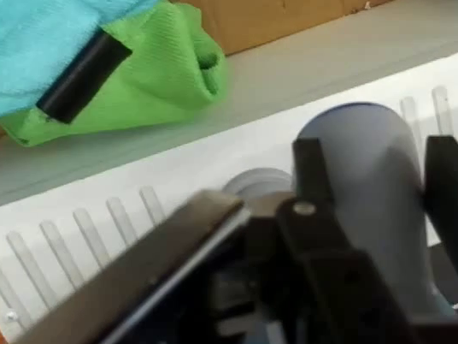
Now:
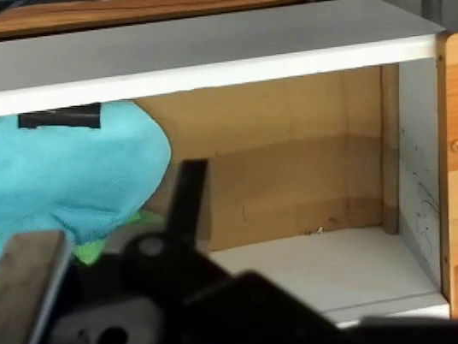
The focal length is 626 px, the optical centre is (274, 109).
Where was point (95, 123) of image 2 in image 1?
out of view
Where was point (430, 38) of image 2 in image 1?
out of view
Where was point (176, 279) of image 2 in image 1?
on the gripper
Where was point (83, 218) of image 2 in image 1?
out of view
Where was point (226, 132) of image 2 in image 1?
out of view
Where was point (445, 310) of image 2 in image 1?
out of view
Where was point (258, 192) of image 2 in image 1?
out of view
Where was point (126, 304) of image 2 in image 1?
on the gripper
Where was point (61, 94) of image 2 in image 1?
out of view
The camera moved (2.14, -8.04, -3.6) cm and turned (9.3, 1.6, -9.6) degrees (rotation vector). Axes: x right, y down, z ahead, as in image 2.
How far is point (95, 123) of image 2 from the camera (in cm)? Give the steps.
Match in image 1: out of view, so can't triangulate
Estimated depth ≈ 38.4 cm
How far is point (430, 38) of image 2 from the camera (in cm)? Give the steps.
Match in image 1: out of view, so can't triangulate
Estimated depth ≈ 33.9 cm
